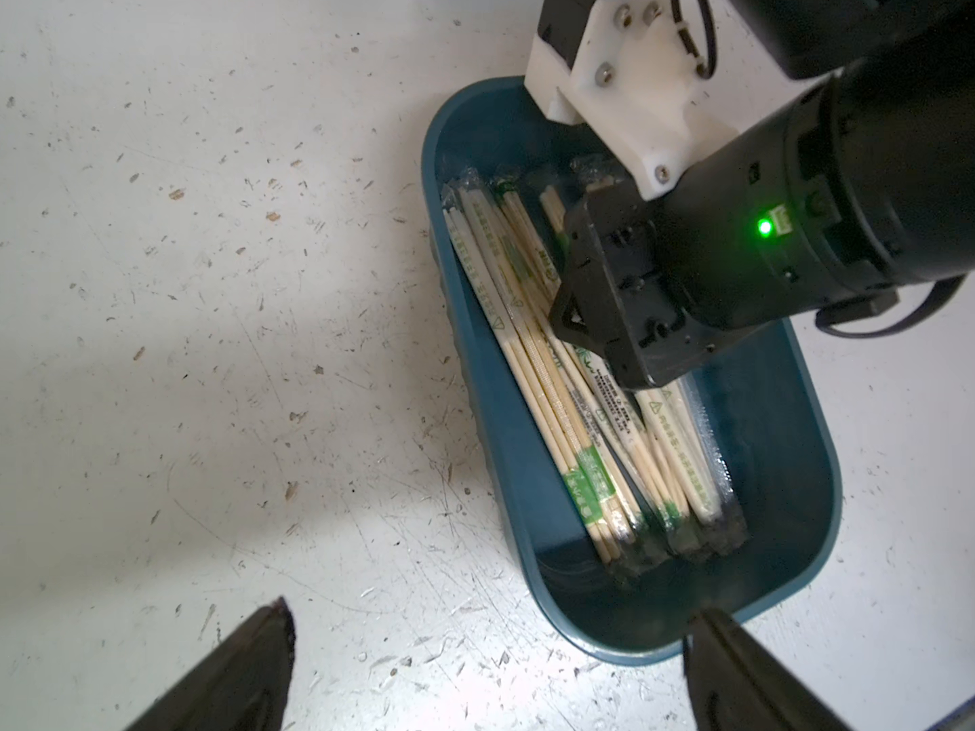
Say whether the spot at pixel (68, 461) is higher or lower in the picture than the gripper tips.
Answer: In the picture, the spot at pixel (68, 461) appears higher than the gripper tips.
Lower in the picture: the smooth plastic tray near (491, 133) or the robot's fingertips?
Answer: In the picture, the robot's fingertips appear lower than the smooth plastic tray near (491, 133).
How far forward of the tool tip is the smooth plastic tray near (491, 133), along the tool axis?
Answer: Looking down the gripper's axis, the fingertips are behind the smooth plastic tray near (491, 133) by 7.8 in.
